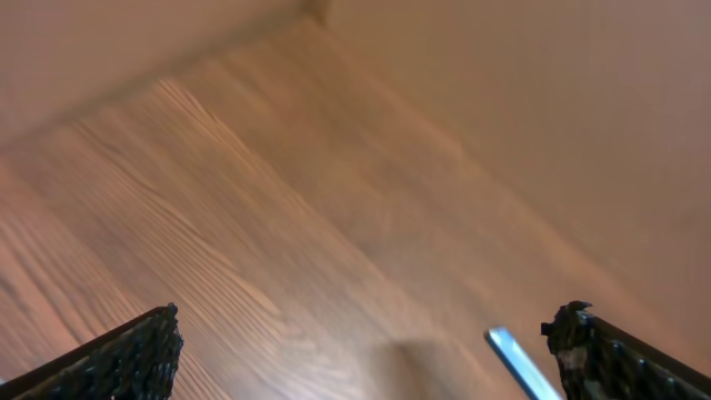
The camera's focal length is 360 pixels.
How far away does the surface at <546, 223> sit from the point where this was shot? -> 31.2 inches
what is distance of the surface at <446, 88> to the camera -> 30.4 inches
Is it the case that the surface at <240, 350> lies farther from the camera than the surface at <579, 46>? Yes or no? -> no
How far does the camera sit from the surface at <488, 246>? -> 28.1 inches
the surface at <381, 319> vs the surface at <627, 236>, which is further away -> the surface at <627, 236>
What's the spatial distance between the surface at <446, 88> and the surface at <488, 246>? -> 13.5 inches
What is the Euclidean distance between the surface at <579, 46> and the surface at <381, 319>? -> 21.6 inches
